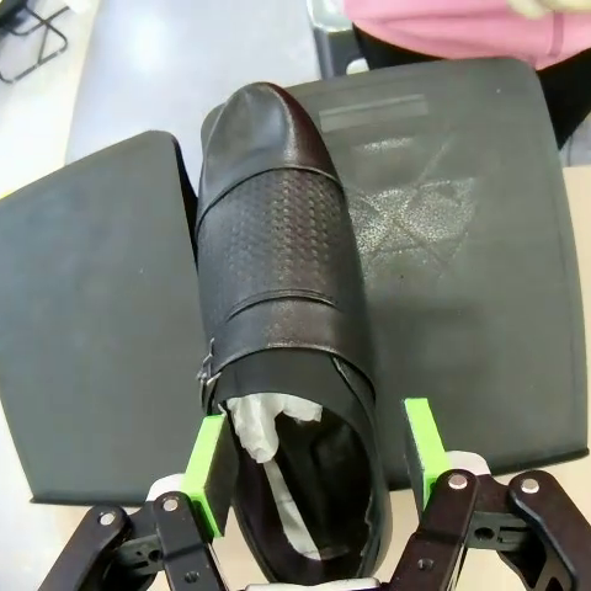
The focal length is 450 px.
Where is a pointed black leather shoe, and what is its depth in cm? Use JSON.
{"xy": [286, 320], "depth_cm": 17.0}
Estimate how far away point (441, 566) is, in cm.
7.1
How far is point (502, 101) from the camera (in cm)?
22.6
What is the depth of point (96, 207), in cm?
27.5
